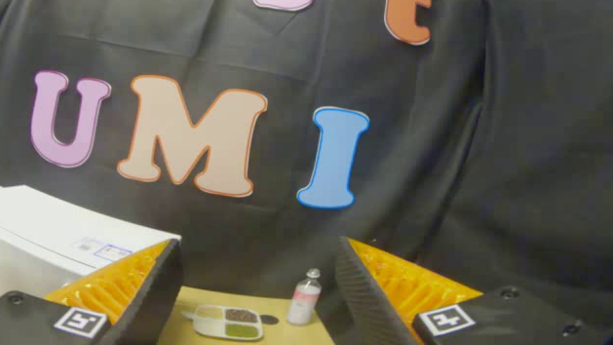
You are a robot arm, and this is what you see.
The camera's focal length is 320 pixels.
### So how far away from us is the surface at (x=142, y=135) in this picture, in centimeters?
roughly 74.1 cm

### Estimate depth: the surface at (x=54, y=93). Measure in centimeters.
roughly 66.7 cm

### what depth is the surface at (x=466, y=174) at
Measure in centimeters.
roughly 87.6 cm

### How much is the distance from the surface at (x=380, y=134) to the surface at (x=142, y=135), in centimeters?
roughly 66.4 cm

